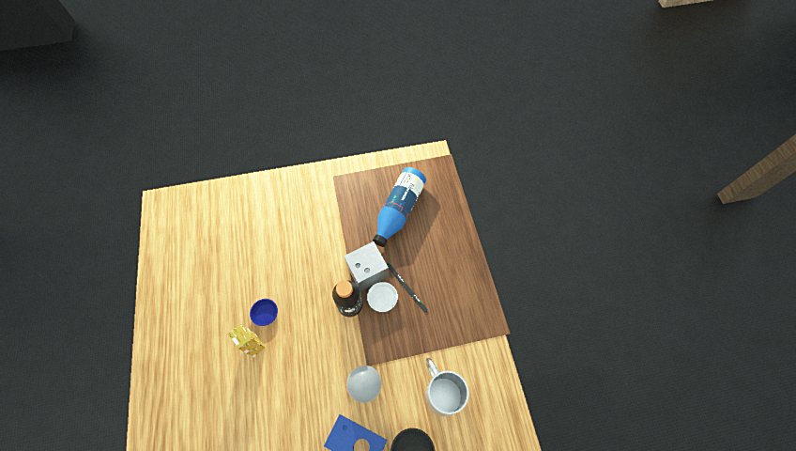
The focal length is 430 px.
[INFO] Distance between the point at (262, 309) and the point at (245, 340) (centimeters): 12
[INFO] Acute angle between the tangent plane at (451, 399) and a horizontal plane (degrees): 0
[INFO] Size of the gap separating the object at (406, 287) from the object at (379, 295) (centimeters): 2
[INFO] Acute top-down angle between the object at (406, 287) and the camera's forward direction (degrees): 38
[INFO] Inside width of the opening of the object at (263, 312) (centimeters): 5
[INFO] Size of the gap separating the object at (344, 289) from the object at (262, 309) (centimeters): 12
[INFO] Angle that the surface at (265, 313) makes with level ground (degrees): 0
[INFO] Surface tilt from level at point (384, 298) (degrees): 0
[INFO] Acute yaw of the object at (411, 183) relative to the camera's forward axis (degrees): 26
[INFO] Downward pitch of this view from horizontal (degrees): 64
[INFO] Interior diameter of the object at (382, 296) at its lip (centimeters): 6
